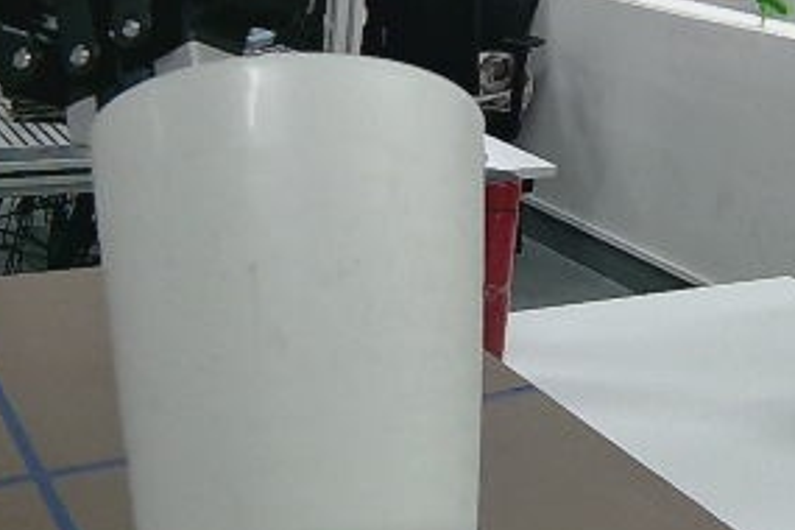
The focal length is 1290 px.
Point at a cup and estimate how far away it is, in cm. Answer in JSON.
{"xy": [288, 196], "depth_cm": 26.0}
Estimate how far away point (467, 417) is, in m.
0.281
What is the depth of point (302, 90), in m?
0.263
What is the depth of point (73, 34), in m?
0.326
